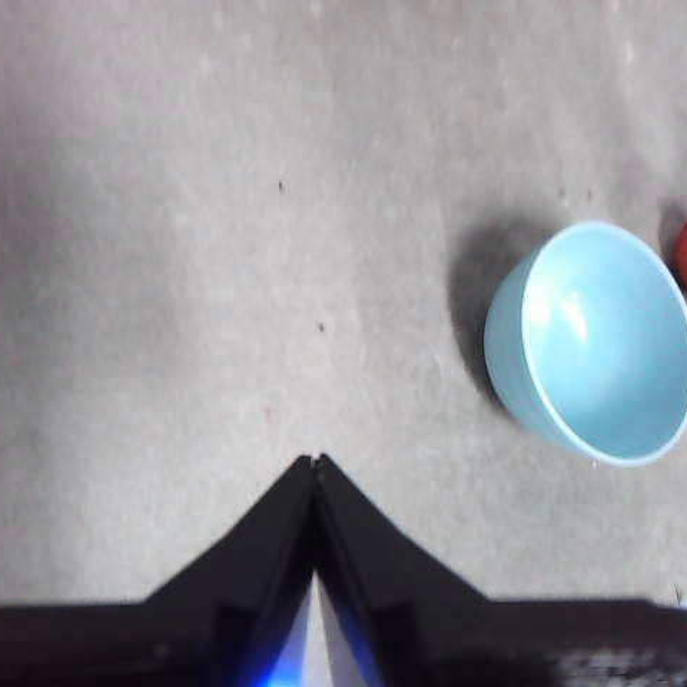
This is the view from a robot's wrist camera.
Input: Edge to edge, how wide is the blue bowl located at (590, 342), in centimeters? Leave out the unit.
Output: 11.5
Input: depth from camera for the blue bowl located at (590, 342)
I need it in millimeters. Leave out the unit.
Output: 378
